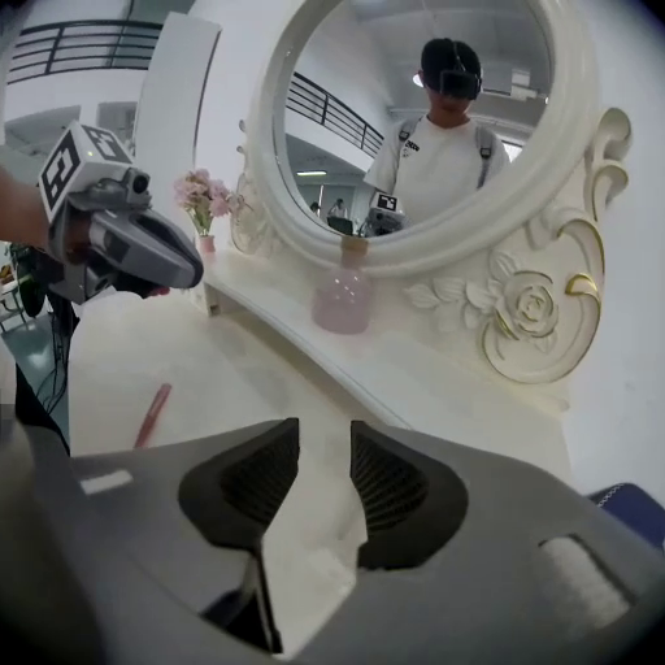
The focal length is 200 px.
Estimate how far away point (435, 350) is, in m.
0.21
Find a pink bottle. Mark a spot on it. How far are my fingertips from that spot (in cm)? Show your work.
Where the fingertips would meet: at (313, 422), depth: about 10.7 cm
Pink bottle: at (343, 294), depth: about 21.4 cm
Forward = object depth - fingertip depth = 21.4 - 10.7 = 10.7 cm
Right of the fingertips: about 2.7 cm
Down from the fingertips: about -9.2 cm
Distance = sqrt(forward^2 + right^2 + down^2) = sqrt(10.7^2 + 2.7^2 + (-9.2)^2) = 14.4 cm
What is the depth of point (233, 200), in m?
0.38
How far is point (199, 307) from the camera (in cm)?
38.0
